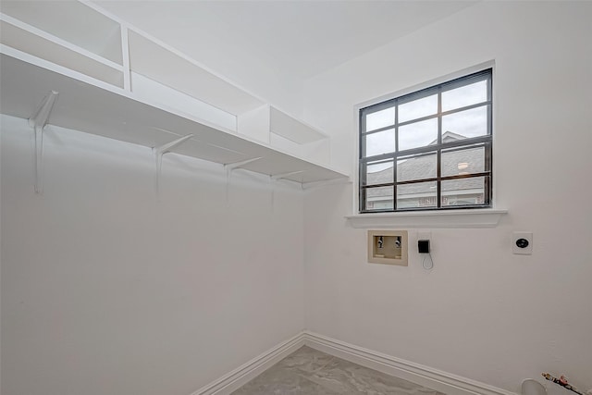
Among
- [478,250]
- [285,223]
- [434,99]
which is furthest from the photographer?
[285,223]

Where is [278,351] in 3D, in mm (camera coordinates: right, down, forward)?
(-148, 1326, 2299)

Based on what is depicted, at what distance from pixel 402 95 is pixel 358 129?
0.46 meters

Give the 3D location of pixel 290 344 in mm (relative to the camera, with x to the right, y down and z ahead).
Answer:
(-47, 1345, 2436)

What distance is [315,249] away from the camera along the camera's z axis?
2.62 meters

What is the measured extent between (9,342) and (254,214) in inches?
57.5

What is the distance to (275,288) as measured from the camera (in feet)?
7.72

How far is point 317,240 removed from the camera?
8.56 ft

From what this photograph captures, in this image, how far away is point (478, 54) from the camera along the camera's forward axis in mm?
1870

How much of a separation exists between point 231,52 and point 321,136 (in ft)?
3.41

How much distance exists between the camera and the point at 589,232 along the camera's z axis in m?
1.48

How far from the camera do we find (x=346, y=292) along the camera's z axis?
2.39 meters

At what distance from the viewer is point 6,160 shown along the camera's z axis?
3.63 feet

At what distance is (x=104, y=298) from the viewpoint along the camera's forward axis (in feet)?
4.43

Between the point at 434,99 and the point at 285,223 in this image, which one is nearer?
the point at 434,99

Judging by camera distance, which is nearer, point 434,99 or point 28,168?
point 28,168

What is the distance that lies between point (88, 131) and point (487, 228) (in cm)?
240

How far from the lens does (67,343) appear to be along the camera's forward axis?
1232 mm

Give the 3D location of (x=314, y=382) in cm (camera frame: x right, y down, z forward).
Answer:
(13, 138, 198)

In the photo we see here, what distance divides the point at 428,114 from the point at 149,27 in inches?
81.3

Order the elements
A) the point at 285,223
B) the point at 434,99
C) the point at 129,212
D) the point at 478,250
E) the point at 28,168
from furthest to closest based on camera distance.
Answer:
the point at 285,223, the point at 434,99, the point at 478,250, the point at 129,212, the point at 28,168

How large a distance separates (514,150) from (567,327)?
107 cm

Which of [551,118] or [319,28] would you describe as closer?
[551,118]
